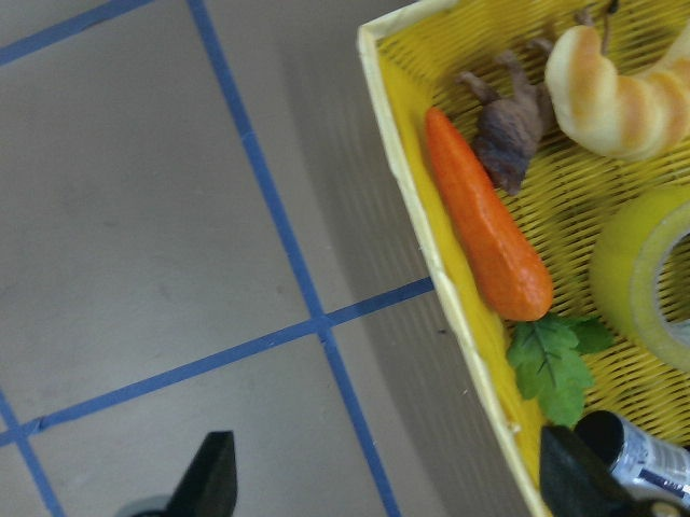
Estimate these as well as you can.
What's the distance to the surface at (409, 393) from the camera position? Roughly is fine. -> The scene depth at the surface at (409, 393) is 357 mm.
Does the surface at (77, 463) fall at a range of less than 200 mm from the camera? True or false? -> False.
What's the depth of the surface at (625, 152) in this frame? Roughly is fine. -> The surface at (625, 152) has a depth from the camera of 286 mm.
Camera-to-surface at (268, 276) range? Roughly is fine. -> Looking through the camera, the surface at (268, 276) is about 342 mm away.
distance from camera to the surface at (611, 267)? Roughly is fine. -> Looking through the camera, the surface at (611, 267) is about 311 mm away.
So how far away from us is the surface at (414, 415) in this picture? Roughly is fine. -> From where the picture was taken, the surface at (414, 415) is about 360 mm away.
